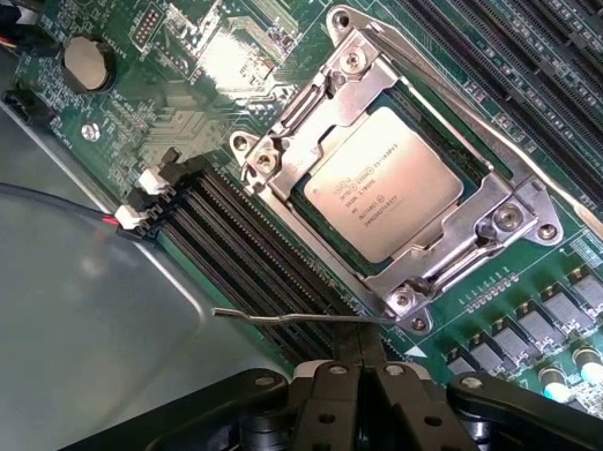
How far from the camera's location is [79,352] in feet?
0.494

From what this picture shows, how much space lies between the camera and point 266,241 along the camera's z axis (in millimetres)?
179

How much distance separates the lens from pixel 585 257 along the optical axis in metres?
0.142

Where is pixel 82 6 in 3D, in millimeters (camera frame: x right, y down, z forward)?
(-84, -85, 176)

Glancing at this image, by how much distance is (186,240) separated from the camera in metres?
0.190

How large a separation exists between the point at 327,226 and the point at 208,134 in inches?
2.28

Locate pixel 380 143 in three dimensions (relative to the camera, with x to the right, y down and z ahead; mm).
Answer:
(26, -26, 145)

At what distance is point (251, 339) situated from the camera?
0.200 meters

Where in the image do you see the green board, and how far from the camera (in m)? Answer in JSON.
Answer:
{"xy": [201, 121], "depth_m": 0.175}

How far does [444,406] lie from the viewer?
0.091 m

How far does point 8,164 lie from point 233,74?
0.320 feet

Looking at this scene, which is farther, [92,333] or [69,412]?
[92,333]

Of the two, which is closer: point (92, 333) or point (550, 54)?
point (550, 54)

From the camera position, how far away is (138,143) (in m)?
0.188

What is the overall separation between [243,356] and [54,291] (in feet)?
0.255

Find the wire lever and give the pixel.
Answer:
(287, 317)

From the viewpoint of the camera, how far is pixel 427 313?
6.56 inches

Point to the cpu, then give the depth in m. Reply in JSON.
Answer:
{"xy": [384, 185], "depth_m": 0.149}

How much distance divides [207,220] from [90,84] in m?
0.071

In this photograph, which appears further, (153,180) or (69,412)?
(153,180)
